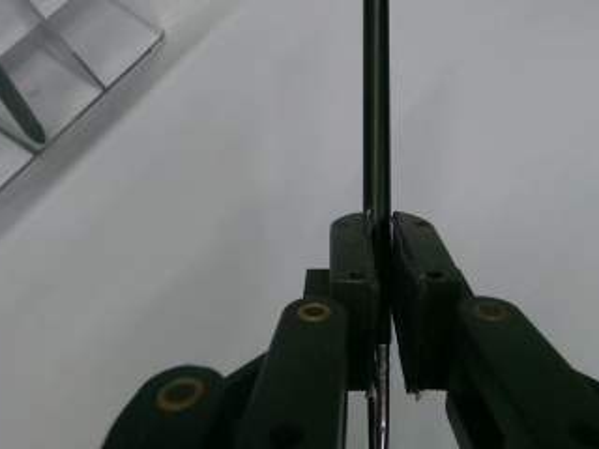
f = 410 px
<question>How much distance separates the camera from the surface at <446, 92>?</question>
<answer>Around 7.3 inches.</answer>
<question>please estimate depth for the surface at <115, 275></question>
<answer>I'd estimate 6.8 inches.</answer>
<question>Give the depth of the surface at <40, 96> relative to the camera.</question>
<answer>The depth is 7.7 inches.</answer>
